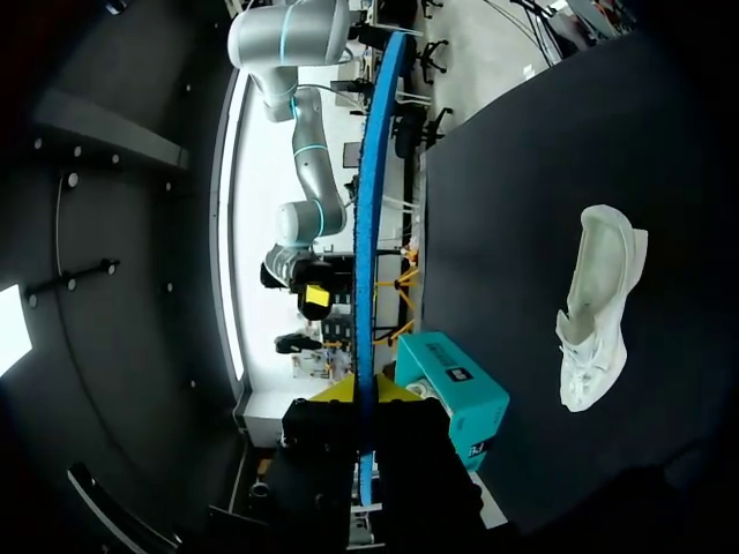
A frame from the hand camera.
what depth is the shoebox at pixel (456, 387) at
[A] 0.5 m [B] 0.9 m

A

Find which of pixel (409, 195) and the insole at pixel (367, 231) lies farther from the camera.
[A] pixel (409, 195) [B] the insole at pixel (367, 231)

A

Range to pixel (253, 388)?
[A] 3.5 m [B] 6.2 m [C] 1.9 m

A

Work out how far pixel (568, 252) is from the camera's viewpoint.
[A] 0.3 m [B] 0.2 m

A

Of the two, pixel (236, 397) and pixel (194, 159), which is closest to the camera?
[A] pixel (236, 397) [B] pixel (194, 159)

B

